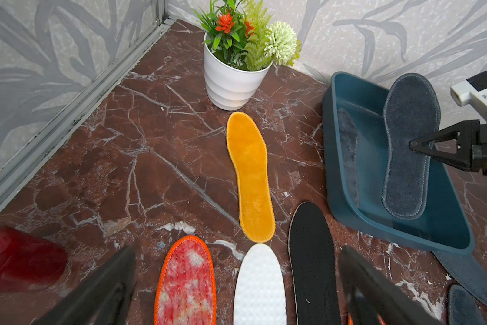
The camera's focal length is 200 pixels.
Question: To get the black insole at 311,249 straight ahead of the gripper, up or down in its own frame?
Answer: down

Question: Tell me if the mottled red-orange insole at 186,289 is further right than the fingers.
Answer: no

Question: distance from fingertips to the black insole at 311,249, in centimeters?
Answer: 27.9 centimetres

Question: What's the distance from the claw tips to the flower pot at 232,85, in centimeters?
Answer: 30.2 centimetres

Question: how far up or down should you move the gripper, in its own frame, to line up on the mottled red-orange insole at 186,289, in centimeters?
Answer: 18.3 centimetres down

